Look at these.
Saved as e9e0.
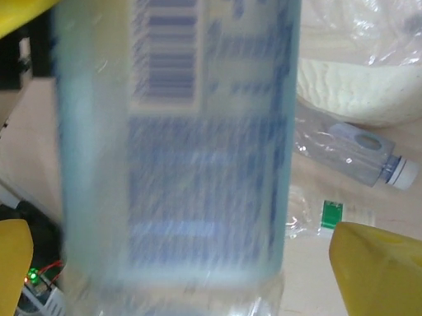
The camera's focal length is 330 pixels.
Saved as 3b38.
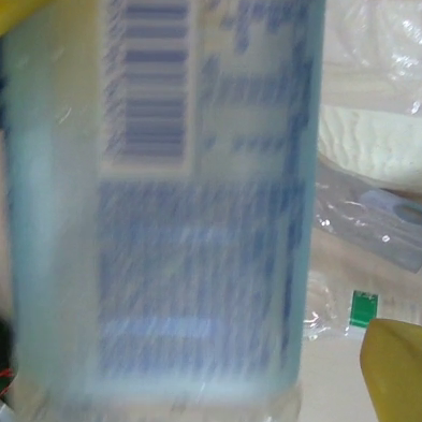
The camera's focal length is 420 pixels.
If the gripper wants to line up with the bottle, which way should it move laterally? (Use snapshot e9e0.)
right
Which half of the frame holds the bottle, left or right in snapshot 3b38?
right
